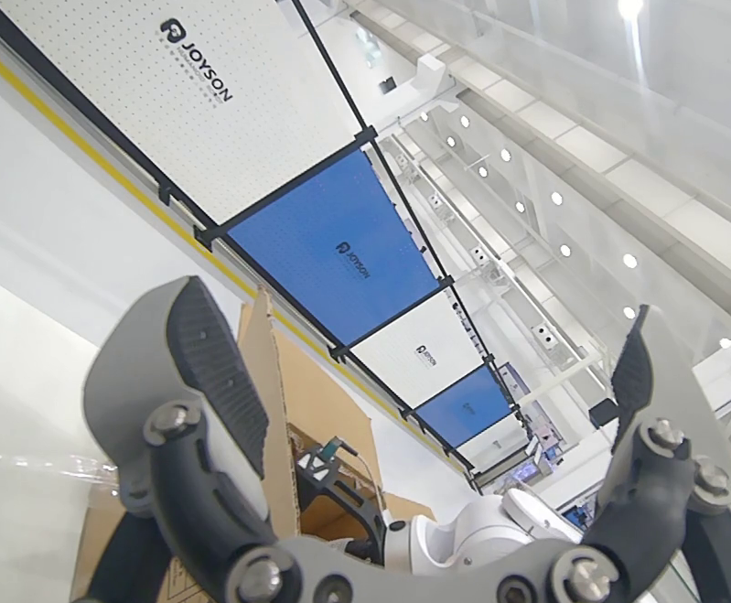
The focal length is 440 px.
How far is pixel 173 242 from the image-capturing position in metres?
2.301

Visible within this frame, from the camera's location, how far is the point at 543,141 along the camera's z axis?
10.368 metres

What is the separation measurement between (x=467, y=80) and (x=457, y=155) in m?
2.003

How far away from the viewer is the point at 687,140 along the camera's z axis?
25.860ft

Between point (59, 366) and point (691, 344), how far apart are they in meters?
10.689

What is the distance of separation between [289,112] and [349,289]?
54.15 inches

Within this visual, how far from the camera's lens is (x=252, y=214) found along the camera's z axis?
8.774 ft

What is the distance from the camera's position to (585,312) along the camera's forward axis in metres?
9.917

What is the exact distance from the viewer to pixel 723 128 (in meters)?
7.118

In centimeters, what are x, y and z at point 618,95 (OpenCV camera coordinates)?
(544.9, -448.7, 862.7)

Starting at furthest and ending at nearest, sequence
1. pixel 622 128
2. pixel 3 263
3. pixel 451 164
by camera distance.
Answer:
pixel 451 164, pixel 622 128, pixel 3 263

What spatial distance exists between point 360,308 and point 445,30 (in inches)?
439.18

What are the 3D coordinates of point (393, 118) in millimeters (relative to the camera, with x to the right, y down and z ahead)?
(729, -4784, 11249)

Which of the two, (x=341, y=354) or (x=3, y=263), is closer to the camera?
(x=3, y=263)

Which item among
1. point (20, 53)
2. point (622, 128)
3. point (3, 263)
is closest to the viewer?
point (3, 263)

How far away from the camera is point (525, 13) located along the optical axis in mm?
9536

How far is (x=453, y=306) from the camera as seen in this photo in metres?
3.837

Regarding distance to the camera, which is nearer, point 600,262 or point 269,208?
point 269,208

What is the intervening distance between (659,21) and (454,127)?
5.547 metres

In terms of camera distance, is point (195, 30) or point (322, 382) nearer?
point (322, 382)

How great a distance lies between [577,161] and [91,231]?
10260 millimetres

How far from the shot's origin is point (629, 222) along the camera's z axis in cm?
899.5

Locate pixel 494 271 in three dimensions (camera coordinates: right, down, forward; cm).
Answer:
(316.1, -74.0, 1042.9)
